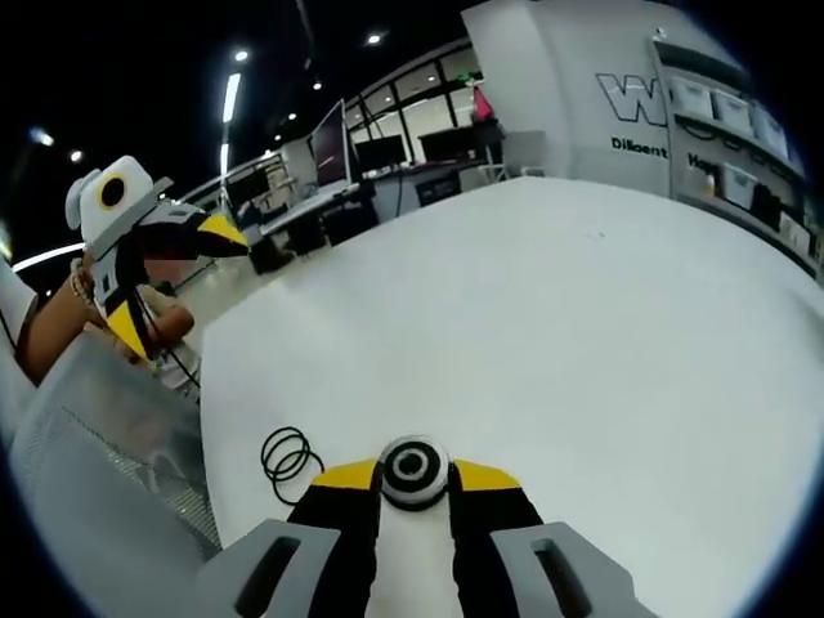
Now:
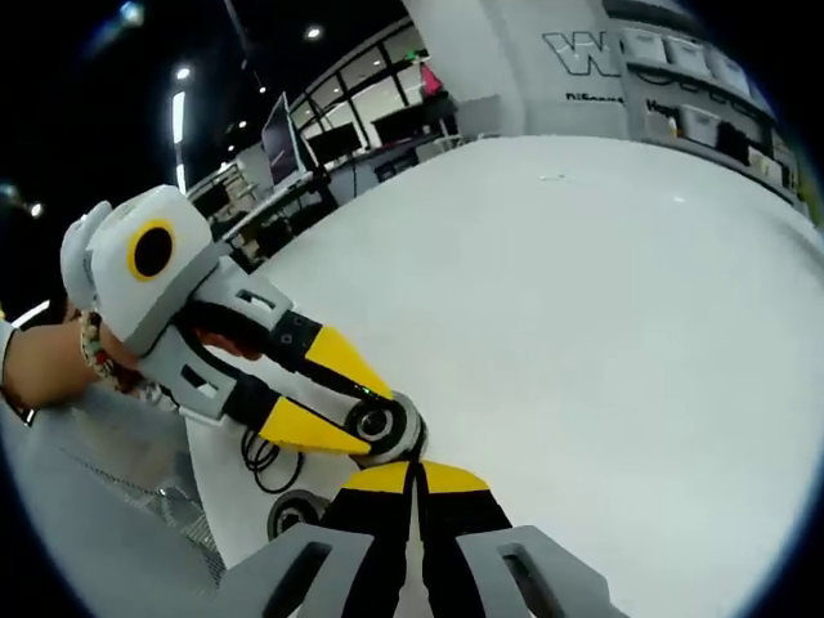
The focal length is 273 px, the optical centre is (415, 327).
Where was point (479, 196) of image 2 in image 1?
[520, 242]
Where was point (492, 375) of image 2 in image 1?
[513, 432]
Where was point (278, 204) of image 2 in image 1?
[321, 208]
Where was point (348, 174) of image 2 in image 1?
[390, 188]
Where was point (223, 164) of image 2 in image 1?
[267, 151]
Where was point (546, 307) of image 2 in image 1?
[570, 374]
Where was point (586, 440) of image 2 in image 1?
[582, 502]
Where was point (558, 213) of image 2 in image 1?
[593, 275]
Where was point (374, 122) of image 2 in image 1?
[421, 138]
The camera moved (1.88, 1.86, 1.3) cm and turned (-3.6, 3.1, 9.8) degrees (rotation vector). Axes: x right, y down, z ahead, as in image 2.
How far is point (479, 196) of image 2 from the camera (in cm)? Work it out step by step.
In image 1: (520, 242)
Lens distortion: too large to triangulate
Depth by eye ≈ 36.4 cm
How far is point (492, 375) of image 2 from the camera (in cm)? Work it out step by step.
In image 1: (513, 432)
Lens distortion: too large to triangulate
Depth by eye ≈ 14.8 cm
